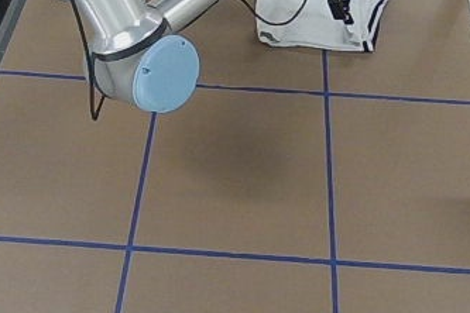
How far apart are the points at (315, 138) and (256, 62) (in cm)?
25.4
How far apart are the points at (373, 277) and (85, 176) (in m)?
0.618
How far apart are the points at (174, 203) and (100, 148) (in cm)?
21.3
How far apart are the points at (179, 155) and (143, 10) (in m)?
0.475
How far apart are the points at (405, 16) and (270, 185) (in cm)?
63.1
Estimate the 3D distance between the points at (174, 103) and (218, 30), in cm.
60.4
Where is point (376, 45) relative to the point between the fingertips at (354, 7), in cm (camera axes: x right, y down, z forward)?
7.6, 8.0, 9.3
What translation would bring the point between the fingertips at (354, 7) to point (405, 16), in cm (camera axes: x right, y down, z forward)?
17.6, -0.8, 16.7
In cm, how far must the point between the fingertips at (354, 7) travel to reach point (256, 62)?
26.9
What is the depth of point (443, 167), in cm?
112.6
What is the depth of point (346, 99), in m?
1.229
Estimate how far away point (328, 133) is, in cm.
118.0
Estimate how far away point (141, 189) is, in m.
1.095
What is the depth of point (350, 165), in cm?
112.6
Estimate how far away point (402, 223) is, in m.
1.054
